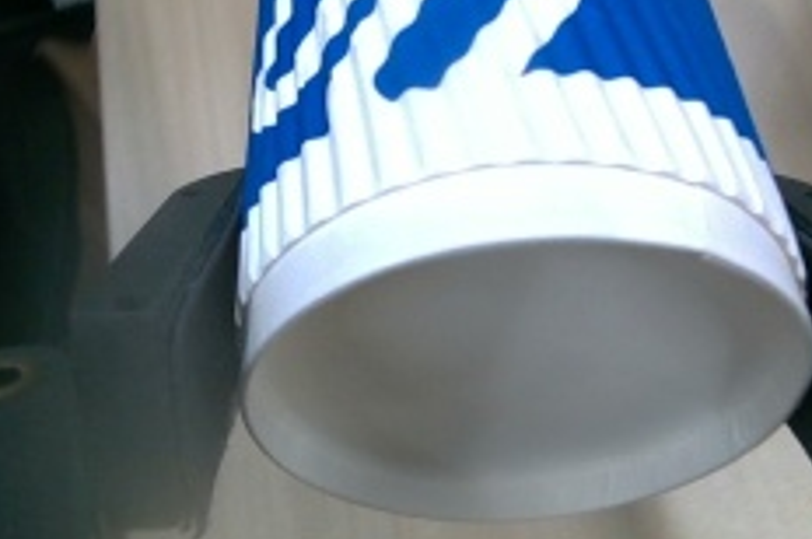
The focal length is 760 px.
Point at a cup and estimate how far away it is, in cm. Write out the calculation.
Pixel: (533, 348)
Opposite edges: (250, 136), (754, 136)
Apparent span = 754 - 250 = 504 px
Actual span ~ 4.8 cm
Distance = focal length * actual span / apparent span = 760 * 4.8 / 504 = 7.2 cm
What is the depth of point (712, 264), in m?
0.062
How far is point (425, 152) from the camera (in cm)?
6.1
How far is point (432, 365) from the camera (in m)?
0.071
